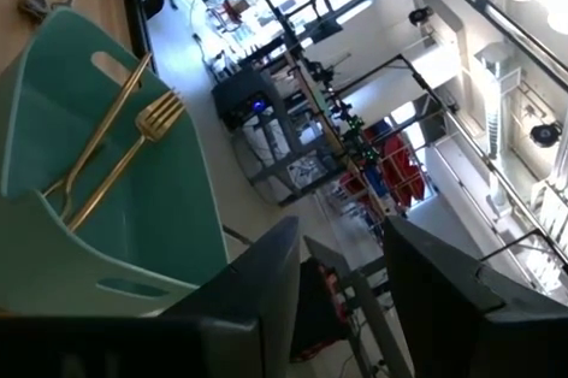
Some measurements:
To center on the handle @ (82, 214), the arm must translate left.
Moving straight along its axis, the tool tip reaches the level of the handle @ (82, 214) after 13.2 centimeters.
Along the gripper's pointing direction, the gold fork @ (157, 117) lies ahead of the fingertips by 24.1 centimeters.
